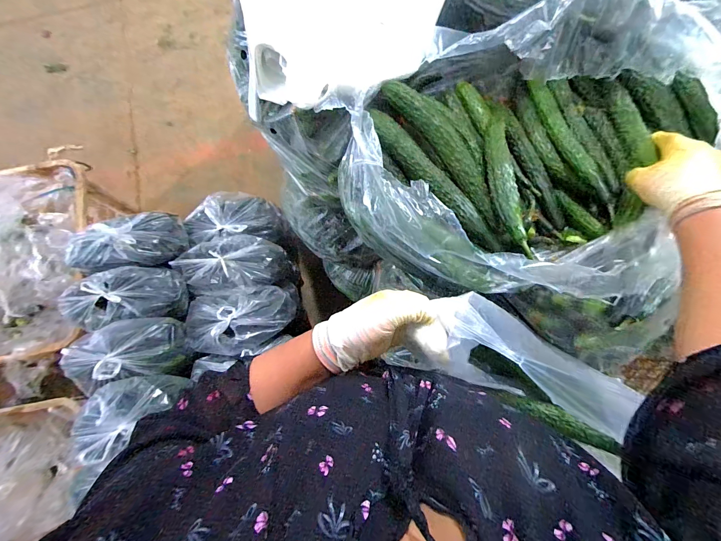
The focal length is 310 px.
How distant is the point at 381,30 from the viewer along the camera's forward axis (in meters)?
0.517

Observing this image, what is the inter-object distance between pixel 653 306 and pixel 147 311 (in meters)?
1.148

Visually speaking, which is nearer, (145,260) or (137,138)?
(145,260)

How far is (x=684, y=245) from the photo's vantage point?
1.024 feet

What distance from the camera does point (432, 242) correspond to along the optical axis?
0.378 m

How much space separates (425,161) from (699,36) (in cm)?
35.6

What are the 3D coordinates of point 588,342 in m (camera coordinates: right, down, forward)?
(0.365, 0.115, 0.490)

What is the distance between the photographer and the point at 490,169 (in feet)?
1.517

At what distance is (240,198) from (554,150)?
94.4 centimetres

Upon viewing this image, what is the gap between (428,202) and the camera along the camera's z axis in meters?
0.357

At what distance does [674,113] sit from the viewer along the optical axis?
44.3 cm

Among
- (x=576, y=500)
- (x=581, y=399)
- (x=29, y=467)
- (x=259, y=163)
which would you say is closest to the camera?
(x=576, y=500)

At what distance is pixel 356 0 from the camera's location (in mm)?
500

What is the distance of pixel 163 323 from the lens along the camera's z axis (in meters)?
0.901

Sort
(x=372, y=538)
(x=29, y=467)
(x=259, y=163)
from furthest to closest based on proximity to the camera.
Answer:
(x=259, y=163)
(x=29, y=467)
(x=372, y=538)

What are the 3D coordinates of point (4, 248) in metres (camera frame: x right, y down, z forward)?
(-1.084, -0.066, 0.932)

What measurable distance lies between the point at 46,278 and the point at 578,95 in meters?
1.469

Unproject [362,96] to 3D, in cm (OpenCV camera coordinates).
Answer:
(0.3, -24.0, 42.4)

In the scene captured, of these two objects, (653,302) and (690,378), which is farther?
(653,302)

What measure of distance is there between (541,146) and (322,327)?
1.570ft

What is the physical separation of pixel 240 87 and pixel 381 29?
28.4 centimetres

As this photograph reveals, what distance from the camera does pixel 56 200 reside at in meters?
1.071

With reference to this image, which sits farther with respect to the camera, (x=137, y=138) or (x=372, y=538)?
(x=137, y=138)
